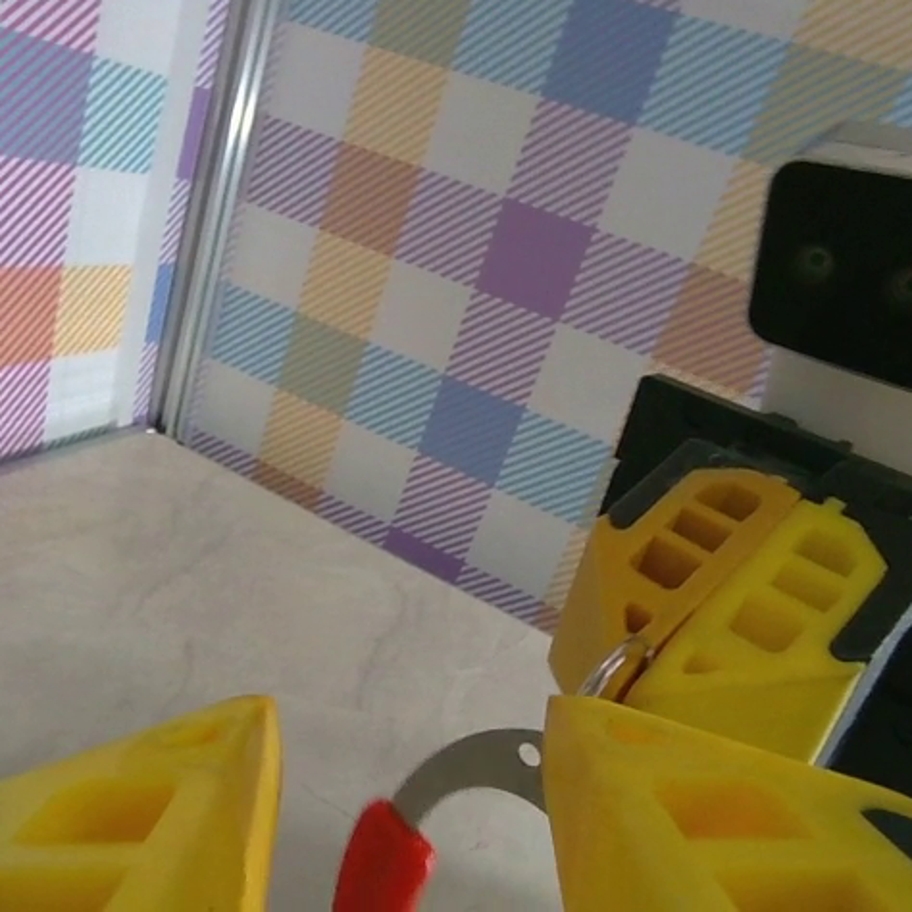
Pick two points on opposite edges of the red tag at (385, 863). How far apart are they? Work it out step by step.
True size ~ 1.6 cm
Edges: (347, 851), (428, 878)
Size in the image = sqrt((428 - 347)**2 + (878 - 851)**2) = 85 px
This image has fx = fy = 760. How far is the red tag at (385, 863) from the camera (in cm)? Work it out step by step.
Depth = focal length * true size / size in the image = 760 * 1.6 / 85 = 14.3 cm
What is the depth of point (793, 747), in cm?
11.7
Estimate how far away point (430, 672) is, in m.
0.579
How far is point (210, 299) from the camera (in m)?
0.826
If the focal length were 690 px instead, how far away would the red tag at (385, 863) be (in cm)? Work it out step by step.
Depth = focal length * true size / size in the image = 690 * 1.6 / 85 = 13.0 cm
